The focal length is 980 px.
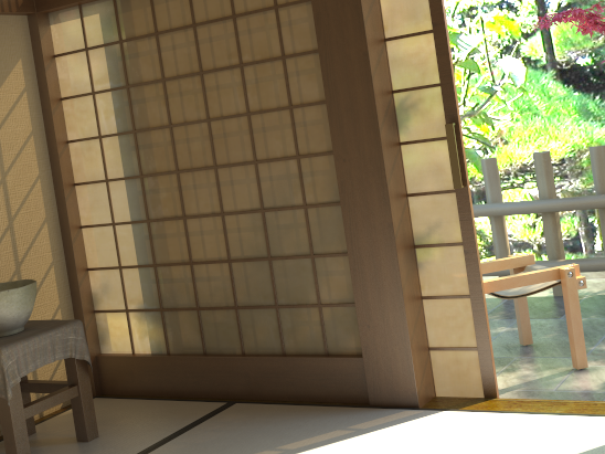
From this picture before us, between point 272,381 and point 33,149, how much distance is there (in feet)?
6.16

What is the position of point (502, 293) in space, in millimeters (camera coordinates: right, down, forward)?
(1081, 354, 5349)

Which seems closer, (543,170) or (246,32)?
(246,32)

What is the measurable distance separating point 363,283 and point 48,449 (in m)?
1.74

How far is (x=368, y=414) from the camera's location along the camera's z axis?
4639 mm

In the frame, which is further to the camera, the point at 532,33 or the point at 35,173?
the point at 532,33

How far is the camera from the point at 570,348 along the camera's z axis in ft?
18.6

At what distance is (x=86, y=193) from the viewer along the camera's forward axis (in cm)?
561

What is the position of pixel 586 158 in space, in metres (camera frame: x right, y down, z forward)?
(2.94, -0.71, 10.16)

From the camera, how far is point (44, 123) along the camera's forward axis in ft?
18.3

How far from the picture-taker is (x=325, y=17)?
4.54 metres

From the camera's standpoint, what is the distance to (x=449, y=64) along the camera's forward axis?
447cm

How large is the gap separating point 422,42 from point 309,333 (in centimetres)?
156

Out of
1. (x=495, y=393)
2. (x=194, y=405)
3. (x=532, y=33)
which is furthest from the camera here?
(x=532, y=33)

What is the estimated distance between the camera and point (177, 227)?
5316 millimetres

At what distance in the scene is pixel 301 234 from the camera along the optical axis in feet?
16.1

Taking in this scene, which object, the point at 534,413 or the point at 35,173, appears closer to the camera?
the point at 534,413

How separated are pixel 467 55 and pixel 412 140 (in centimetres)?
594

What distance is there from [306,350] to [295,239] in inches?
22.6

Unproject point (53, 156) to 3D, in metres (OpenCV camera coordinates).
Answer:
(-1.43, -0.41, 5.57)

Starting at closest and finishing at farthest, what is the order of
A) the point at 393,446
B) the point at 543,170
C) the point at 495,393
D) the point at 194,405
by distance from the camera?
the point at 393,446 → the point at 495,393 → the point at 194,405 → the point at 543,170

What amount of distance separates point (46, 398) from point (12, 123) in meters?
1.61

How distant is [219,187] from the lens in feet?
16.8
